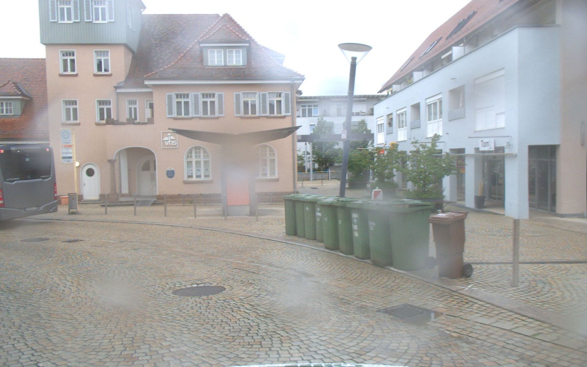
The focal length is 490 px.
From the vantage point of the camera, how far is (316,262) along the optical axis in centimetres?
969

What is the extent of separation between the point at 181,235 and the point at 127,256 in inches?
131

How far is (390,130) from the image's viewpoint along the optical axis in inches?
1688

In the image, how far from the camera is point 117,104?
32081 millimetres

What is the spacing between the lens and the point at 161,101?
1158 inches

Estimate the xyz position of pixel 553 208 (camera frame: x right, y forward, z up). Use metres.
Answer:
(11.18, 21.62, -1.16)

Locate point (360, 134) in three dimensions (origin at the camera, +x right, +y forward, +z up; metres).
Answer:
(9.24, 73.14, 6.51)

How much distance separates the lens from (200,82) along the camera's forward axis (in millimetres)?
29220

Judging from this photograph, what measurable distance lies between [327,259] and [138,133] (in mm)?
22288

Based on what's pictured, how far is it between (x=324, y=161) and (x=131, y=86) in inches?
1747

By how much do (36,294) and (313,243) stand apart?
6.18 metres

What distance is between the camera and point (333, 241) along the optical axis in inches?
416

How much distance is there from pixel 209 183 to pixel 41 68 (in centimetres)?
1770

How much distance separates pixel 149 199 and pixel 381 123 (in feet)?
80.8

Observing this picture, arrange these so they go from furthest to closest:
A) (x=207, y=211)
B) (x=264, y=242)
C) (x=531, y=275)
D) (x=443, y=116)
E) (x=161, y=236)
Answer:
(x=443, y=116), (x=207, y=211), (x=161, y=236), (x=264, y=242), (x=531, y=275)

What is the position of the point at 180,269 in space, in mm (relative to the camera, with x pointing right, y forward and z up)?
(-2328, 9794, -1687)

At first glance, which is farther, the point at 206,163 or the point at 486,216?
the point at 206,163

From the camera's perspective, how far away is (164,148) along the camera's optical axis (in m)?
29.6

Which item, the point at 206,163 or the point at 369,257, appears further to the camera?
the point at 206,163

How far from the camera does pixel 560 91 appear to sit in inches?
784

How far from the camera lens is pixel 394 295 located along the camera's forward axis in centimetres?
698

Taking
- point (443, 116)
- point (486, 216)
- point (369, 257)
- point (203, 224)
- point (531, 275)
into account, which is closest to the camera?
point (531, 275)

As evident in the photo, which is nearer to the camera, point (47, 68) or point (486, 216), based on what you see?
point (486, 216)
